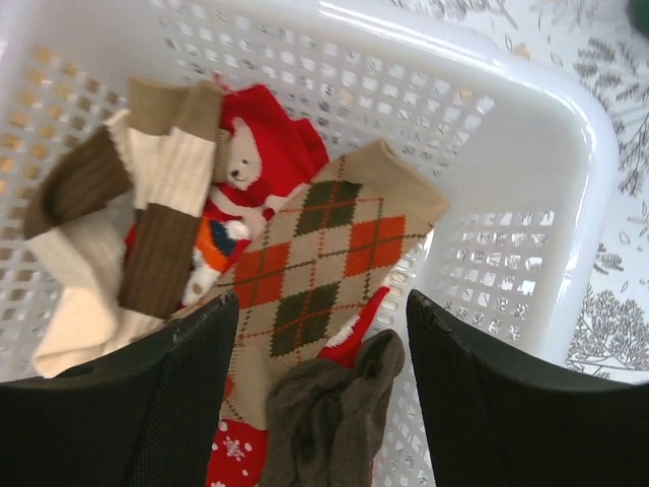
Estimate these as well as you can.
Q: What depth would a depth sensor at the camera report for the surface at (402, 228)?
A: 0.235 m
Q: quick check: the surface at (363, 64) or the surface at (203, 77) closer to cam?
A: The surface at (363, 64)
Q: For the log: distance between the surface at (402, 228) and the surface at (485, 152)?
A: 0.062 m
